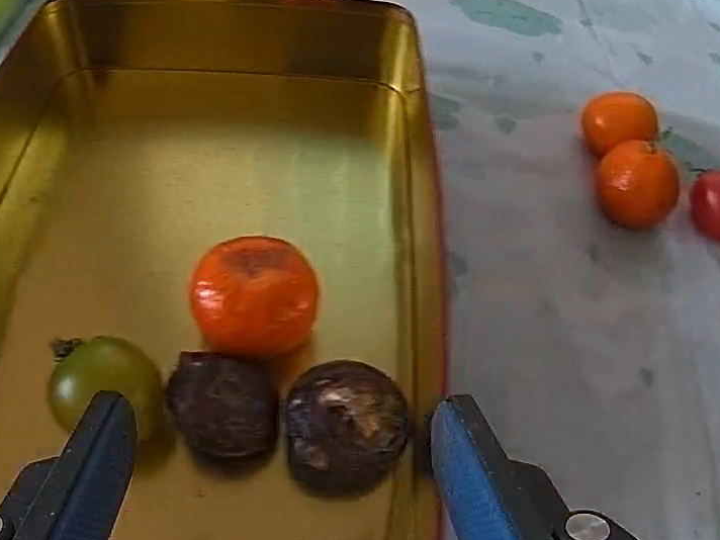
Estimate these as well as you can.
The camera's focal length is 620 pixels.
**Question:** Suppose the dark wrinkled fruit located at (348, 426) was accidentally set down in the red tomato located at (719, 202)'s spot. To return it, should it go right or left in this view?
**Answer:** Left.

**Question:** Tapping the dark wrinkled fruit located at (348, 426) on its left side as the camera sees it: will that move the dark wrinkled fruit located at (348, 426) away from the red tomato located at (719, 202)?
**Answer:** No.

